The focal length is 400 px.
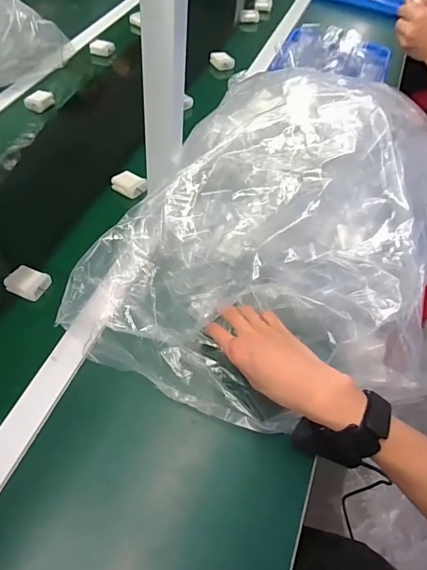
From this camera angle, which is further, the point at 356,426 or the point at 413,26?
the point at 413,26

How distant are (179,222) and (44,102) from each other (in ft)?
1.71

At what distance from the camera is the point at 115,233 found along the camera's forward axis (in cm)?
50.0

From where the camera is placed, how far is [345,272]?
473 millimetres

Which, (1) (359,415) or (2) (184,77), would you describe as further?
(2) (184,77)

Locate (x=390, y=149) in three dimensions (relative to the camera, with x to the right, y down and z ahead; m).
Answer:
(0.210, -0.158, 0.525)

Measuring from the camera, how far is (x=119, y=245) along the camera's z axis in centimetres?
49.6

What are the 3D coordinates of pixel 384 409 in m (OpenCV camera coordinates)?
(0.161, 0.120, 0.378)

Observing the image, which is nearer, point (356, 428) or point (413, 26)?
point (356, 428)

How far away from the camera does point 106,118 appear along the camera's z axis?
1.76 metres

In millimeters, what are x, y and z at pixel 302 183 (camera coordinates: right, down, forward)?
(101, -113, 490)

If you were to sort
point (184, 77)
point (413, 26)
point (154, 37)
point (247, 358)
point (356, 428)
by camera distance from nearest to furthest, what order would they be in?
1. point (356, 428)
2. point (247, 358)
3. point (154, 37)
4. point (184, 77)
5. point (413, 26)

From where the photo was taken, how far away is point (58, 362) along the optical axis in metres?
0.46

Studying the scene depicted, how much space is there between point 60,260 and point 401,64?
3.083 ft

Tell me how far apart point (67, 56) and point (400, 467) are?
3.334 ft

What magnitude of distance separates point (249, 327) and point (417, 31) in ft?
2.28

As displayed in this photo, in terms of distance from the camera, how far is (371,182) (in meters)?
0.52

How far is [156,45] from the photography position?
47.0 centimetres

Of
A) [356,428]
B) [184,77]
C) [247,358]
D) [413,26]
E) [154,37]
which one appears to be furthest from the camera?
[413,26]

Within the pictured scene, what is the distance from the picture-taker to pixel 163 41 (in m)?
0.47

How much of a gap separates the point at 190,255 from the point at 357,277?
0.637ft

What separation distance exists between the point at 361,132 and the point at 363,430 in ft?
1.20

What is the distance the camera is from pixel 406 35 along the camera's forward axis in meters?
0.83
